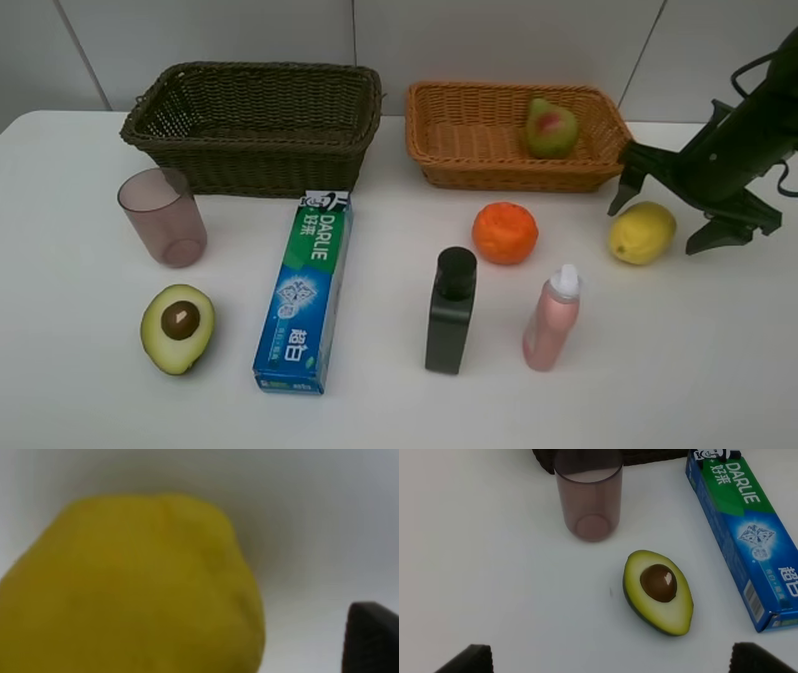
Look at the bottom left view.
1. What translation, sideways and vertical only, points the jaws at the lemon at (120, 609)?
Left: 0.4 cm; up: 1.7 cm
